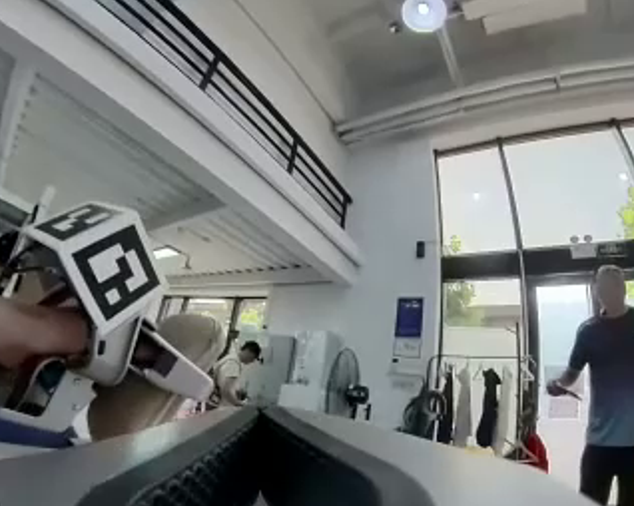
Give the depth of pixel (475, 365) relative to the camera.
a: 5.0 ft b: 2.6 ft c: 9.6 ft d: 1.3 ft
c: 9.6 ft
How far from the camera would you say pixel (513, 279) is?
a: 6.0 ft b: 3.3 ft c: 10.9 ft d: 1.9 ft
c: 10.9 ft
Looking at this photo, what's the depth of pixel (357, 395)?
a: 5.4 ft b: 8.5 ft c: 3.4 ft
b: 8.5 ft
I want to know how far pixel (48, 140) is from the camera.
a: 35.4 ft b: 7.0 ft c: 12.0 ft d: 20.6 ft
b: 7.0 ft
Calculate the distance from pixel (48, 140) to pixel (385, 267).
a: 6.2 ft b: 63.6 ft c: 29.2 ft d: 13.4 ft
d: 13.4 ft
